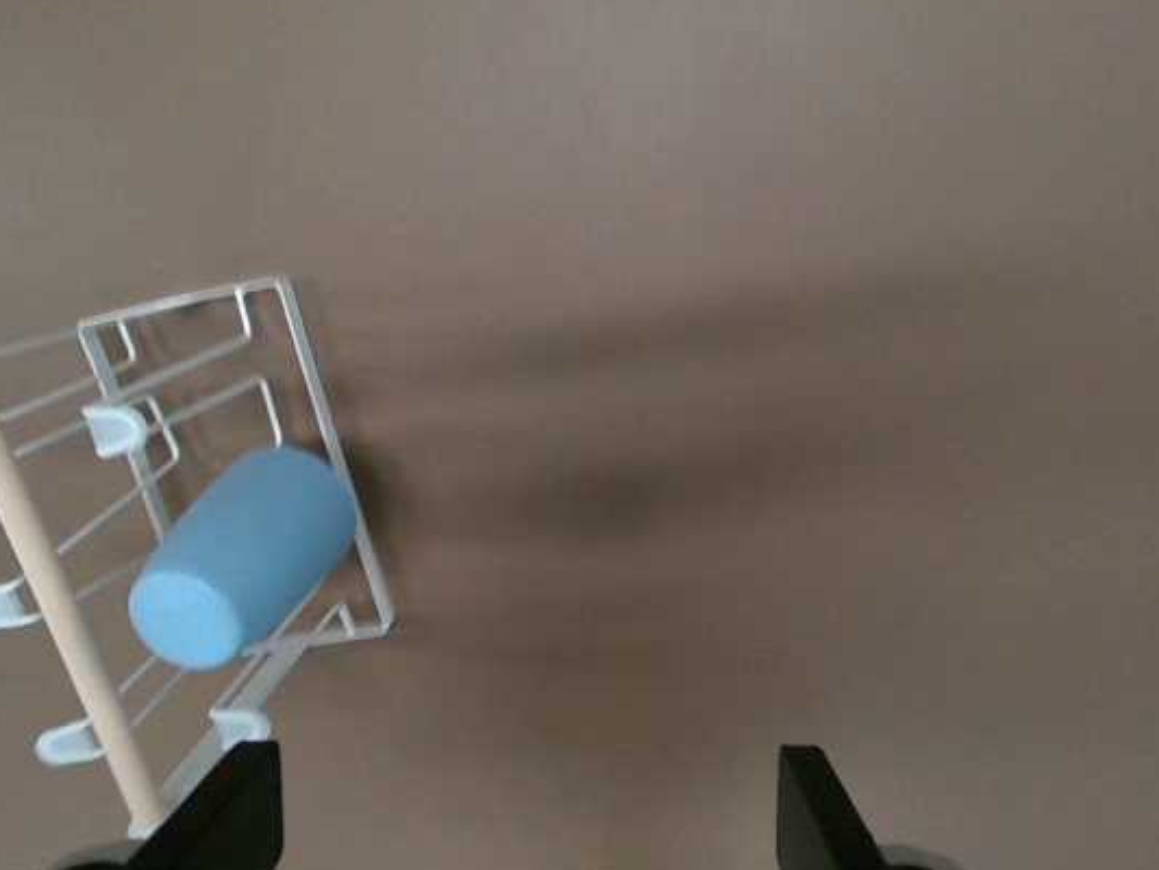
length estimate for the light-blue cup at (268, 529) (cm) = 12
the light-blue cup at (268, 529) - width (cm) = 7
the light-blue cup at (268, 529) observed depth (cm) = 41
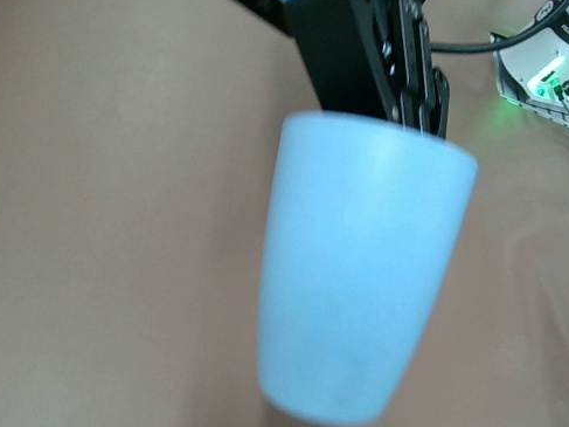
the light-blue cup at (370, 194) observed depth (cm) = 15
